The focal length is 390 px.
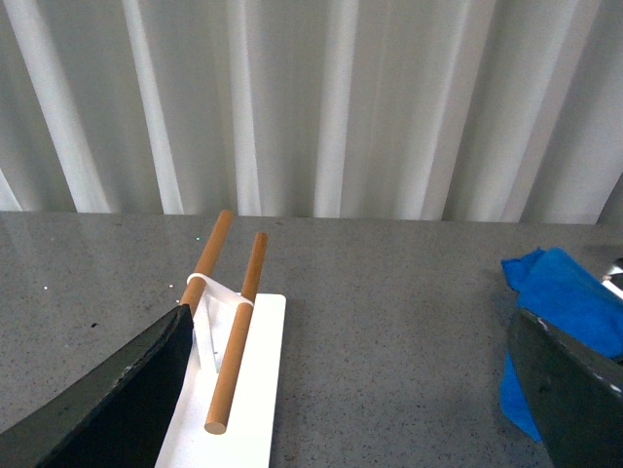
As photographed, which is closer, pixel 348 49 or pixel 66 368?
pixel 66 368

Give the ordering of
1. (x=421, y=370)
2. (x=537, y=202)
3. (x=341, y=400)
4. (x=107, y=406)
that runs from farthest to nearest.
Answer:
(x=537, y=202)
(x=421, y=370)
(x=341, y=400)
(x=107, y=406)

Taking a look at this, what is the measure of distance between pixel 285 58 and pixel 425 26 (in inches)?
8.27

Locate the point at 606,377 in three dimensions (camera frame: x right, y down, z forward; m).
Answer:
(0.056, 0.026, 0.073)

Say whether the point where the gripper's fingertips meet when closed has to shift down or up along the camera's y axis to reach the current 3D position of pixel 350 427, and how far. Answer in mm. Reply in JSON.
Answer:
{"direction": "down", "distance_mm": 156}

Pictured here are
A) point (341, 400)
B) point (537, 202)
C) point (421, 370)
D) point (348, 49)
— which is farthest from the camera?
point (537, 202)

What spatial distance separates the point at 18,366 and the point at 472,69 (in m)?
0.699

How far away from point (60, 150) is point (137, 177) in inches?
4.92

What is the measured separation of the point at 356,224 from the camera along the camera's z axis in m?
0.703

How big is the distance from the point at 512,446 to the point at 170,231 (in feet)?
1.837

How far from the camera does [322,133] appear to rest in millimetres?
628

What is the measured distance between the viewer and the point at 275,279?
55.9 centimetres

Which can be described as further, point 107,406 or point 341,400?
point 341,400

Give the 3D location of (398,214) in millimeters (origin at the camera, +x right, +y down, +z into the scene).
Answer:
(165, -50, 735)

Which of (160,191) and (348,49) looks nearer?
(348,49)

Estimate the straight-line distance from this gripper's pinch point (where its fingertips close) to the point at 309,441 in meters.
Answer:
0.300

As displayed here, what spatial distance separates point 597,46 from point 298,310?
1.990 feet

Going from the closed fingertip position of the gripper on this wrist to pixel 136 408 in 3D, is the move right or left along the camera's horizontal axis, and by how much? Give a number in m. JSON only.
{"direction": "left", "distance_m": 0.042}

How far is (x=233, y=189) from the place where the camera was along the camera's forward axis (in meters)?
0.706

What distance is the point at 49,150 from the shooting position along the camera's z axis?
0.669m

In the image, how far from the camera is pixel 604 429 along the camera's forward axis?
0.237 feet

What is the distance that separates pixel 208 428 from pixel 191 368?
180mm

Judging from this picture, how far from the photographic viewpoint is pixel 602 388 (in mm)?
72

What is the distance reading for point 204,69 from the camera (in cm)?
59.5

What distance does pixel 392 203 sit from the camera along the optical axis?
2.393 ft

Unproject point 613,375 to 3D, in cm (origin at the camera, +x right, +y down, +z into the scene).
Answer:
(5.8, 2.6, 7.4)

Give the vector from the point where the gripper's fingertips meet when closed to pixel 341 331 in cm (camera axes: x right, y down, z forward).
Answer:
(2.8, 8.9, 37.4)
